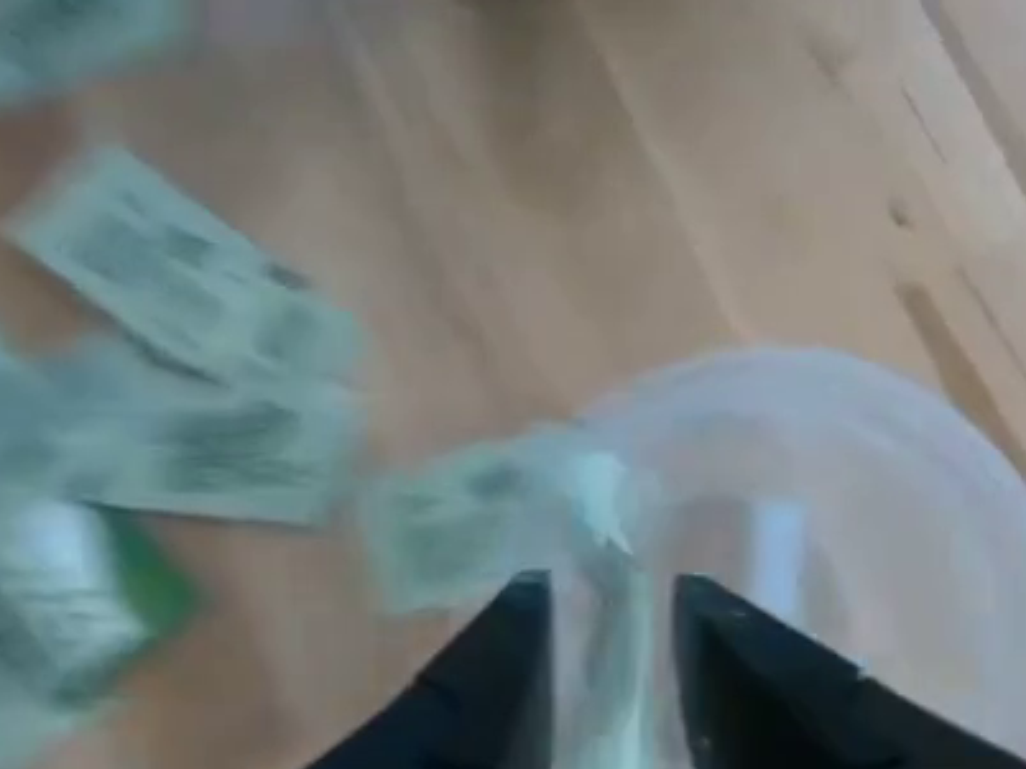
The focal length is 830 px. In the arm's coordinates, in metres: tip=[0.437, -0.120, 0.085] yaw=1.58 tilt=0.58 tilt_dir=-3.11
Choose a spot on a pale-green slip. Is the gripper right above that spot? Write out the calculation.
Pale-green slip: at (595, 525)
Where the gripper would land: (592, 622)
Offset right in the image ≈ 0.001 m
Offset up in the image ≈ 0.023 m
Image right, in the arm's axes = (cos(yaw), sin(yaw)) = (cos(1.58), sin(1.58)) = (-0.009, 1.000)
Image up, in the arm's axes = (-sin(yaw), cos(yaw)) = (-1.000, -0.009)
Move = offset right × image right + offset up × image up = 0.001 × (-0.009, 1.000) + 0.023 × (-1.000, -0.009) = (-0.023, 0.001) m
New position = tip + move = (0.437, -0.120) + (-0.023, 0.001) = (0.414, -0.119) m
Length of the move = √((-0.023)² + 0.001²) = 0.023 m
Lined up (within 0.02 m)? 0.023 ≥ 0.02, so no
